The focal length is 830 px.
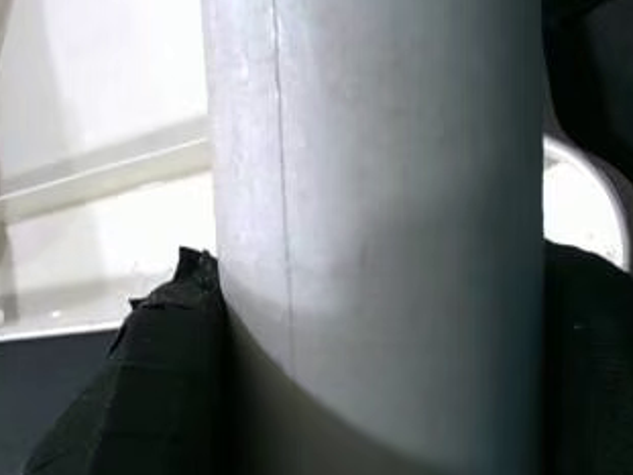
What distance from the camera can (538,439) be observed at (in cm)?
8.3

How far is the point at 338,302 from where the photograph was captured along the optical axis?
7.7 cm

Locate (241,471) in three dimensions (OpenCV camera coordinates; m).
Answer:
(-0.008, 0.024, 0.087)

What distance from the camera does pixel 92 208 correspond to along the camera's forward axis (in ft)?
0.937

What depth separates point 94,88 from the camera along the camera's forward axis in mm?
282

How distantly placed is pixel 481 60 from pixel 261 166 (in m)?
0.023

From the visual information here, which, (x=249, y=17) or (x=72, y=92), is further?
(x=72, y=92)

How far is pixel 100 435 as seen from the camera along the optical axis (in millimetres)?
69

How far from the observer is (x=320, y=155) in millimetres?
76

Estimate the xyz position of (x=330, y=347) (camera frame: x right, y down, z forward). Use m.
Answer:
(0.001, 0.010, 0.077)

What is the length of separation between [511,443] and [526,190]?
0.080 feet

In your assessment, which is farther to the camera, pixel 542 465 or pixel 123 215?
pixel 123 215

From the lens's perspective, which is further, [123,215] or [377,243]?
[123,215]

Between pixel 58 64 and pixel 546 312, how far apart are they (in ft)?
0.825

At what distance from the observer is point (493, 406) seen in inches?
3.10

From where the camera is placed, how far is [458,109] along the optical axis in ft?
0.247

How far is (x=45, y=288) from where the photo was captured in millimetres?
302

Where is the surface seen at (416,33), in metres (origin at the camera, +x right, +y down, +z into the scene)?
(0.009, -0.019, 0.074)
